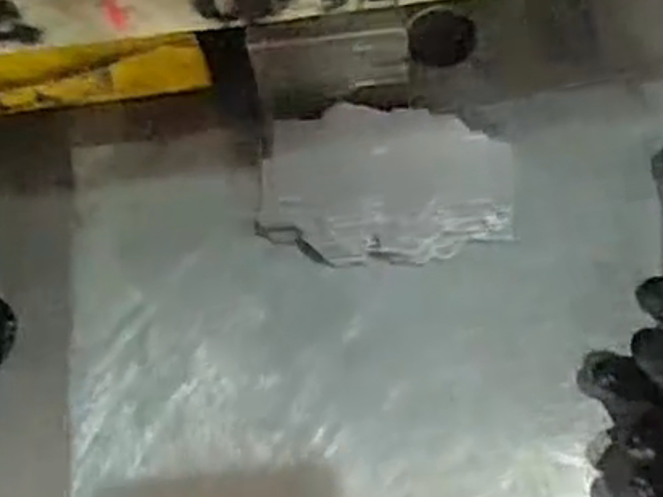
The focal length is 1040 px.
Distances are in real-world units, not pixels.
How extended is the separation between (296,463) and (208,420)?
47 millimetres

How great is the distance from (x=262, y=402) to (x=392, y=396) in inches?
2.45

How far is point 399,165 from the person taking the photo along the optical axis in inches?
20.24

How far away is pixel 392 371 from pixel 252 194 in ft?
0.379

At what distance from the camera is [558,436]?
486mm

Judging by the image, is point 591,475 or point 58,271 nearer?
point 591,475

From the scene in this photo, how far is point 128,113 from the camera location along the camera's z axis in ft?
1.782

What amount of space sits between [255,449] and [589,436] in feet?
0.509

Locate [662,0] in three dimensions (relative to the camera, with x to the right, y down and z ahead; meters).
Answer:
(0.186, -0.139, 0.573)

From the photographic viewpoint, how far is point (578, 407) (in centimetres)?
49.0

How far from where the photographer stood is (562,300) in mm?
506

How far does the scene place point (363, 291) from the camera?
1.677 ft

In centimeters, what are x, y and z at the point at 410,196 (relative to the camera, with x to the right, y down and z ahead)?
(3.9, -2.6, 51.2)

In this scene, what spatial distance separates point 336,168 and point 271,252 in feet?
0.178

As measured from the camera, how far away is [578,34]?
56.3 centimetres

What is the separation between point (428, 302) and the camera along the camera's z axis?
50.9cm

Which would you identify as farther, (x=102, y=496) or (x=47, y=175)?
(x=47, y=175)

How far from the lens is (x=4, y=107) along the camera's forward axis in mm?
530

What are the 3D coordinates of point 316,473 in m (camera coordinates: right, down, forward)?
(-0.006, 0.103, 0.488)

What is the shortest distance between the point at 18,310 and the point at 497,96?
0.883 feet
